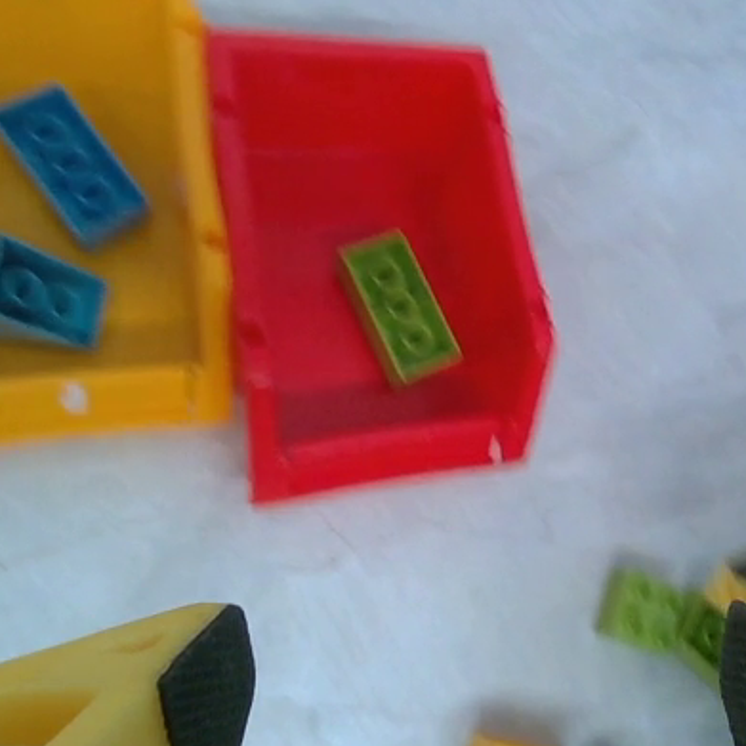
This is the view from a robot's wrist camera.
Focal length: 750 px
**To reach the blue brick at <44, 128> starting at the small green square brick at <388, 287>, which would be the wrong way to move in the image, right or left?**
right

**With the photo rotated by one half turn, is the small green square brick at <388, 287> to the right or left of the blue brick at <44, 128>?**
left

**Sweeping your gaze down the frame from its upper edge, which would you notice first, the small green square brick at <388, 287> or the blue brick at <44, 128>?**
the blue brick

